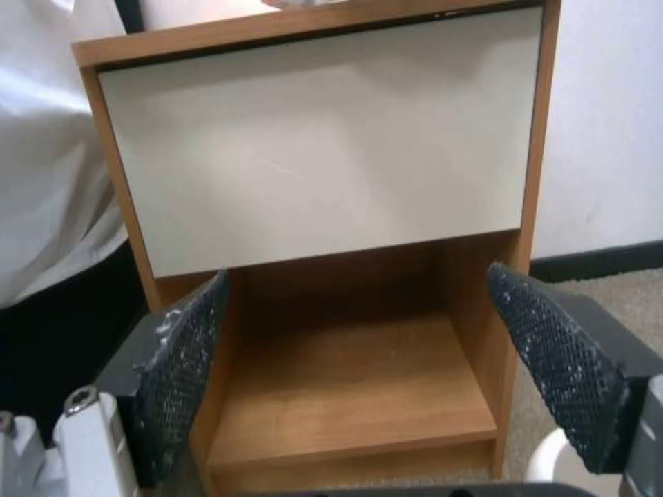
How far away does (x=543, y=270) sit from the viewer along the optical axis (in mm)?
719

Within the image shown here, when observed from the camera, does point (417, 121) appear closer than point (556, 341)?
No

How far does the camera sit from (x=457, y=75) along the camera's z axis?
0.933 feet

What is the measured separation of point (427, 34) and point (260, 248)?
0.21m

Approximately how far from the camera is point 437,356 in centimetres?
52.3

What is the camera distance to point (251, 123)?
0.30m

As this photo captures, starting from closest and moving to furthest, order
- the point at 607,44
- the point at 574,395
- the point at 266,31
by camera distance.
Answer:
the point at 574,395 < the point at 266,31 < the point at 607,44

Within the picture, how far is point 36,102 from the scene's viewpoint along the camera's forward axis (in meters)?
0.30

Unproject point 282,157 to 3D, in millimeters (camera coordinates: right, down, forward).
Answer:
(-44, -65, 307)

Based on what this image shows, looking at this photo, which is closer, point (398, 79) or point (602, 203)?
point (398, 79)

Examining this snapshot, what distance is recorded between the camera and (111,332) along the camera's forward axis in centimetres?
42.4

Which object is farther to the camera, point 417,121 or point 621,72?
point 621,72

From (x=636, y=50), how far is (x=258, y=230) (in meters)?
0.70

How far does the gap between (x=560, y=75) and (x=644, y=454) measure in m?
0.68

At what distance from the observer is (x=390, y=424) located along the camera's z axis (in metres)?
0.45

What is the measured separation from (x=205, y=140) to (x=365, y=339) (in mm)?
368

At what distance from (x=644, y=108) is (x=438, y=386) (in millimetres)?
567

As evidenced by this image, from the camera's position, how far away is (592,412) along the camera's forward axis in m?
0.08

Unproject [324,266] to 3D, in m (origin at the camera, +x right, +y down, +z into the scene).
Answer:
(-0.012, 0.020, 0.677)

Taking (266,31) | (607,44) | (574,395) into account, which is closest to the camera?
(574,395)

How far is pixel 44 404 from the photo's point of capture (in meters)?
0.33

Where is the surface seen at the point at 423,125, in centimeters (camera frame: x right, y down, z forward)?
(8.2, -8.5, 29.9)

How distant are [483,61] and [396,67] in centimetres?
7.2
